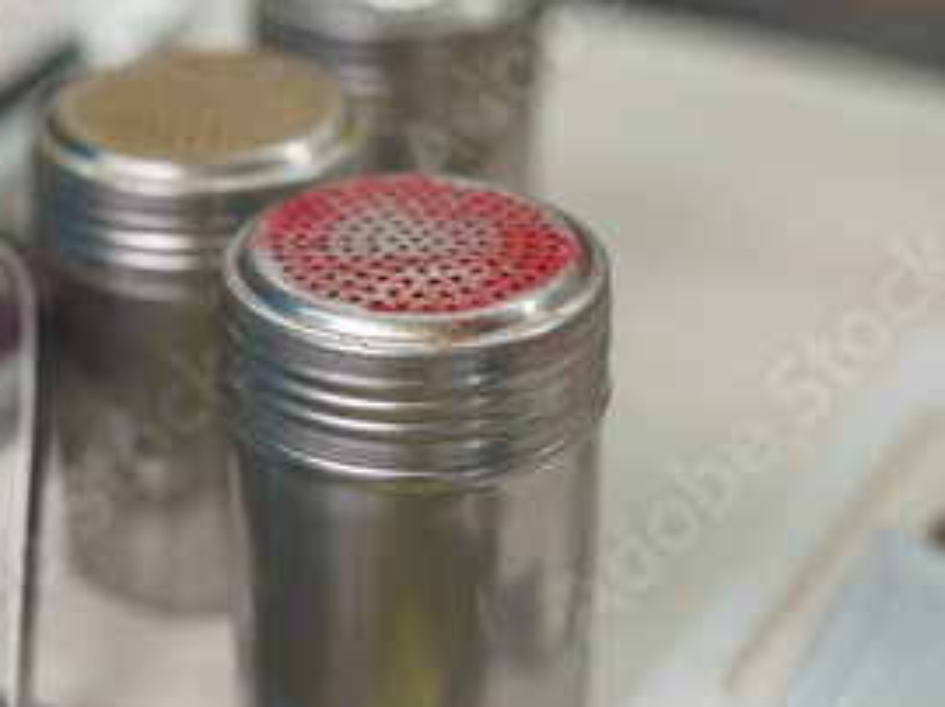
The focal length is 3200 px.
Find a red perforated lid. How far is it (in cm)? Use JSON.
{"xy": [414, 246], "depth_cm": 58.0}
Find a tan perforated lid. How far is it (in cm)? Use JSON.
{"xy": [201, 106], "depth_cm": 65.1}
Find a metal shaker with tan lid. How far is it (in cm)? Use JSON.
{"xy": [162, 292], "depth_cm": 62.7}
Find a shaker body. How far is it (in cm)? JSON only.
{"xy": [414, 635], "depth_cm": 57.2}
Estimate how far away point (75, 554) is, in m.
0.672
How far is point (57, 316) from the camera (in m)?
0.653
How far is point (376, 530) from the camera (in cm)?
56.2
